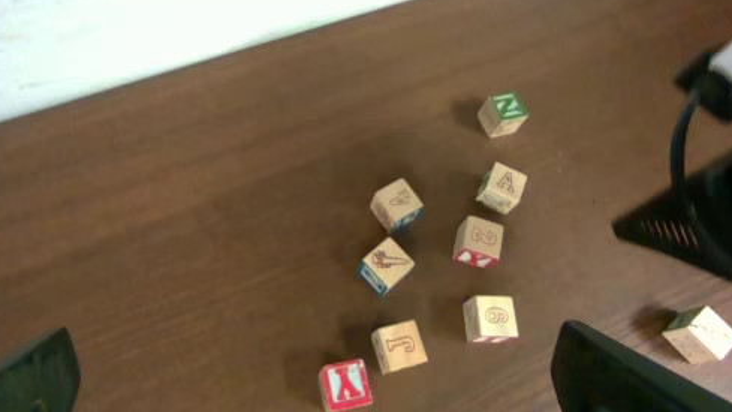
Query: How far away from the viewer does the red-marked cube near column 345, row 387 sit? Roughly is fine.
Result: 13 inches
